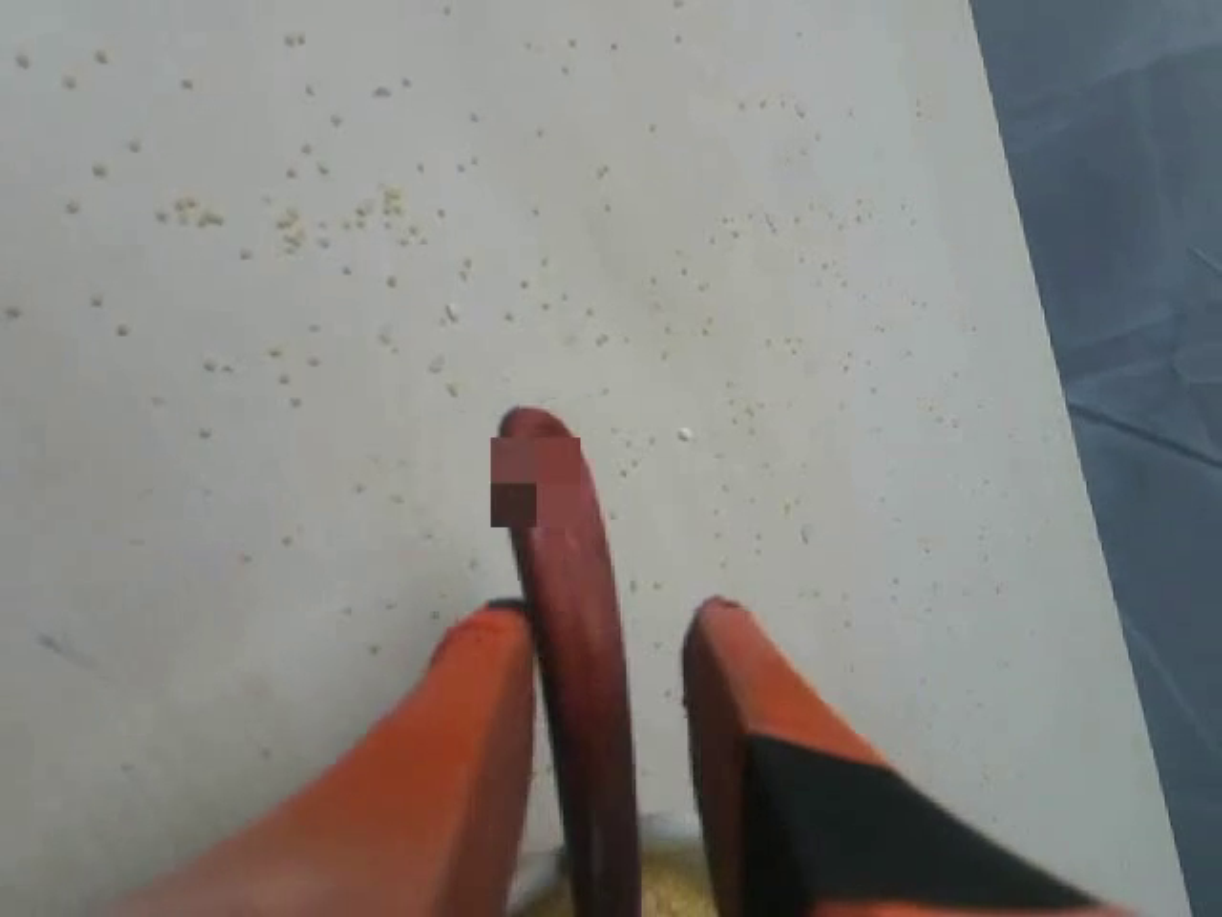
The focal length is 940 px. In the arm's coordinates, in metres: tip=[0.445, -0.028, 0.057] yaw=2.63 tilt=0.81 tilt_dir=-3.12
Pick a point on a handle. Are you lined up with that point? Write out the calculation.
Handle: at (583, 709)
Where the gripper would land if it went straight down: (592, 658)
Error right in the image ~ -0.001 m
Error up in the image ~ -0.006 m
Image right, in the arm's axes = (cos(yaw), sin(yaw)) = (cos(2.63), sin(2.63)) = (-0.872, 0.490)
Image up, in the arm's axes = (-sin(yaw), cos(yaw)) = (-0.490, -0.872)
Move = error right * image right + error up * image up = -0.001 * (-0.872, 0.490) + (-0.006) * (-0.490, -0.872) = (0.004, 0.005) m
Target = tip + move = (0.445, -0.028) + (0.004, 0.005) = (0.449, -0.023) m
Distance to move = sqrt(0.004**2 + 0.005**2) = 0.006 m
Lined up (within 0.02 m)? 0.006 < 0.02, so yes
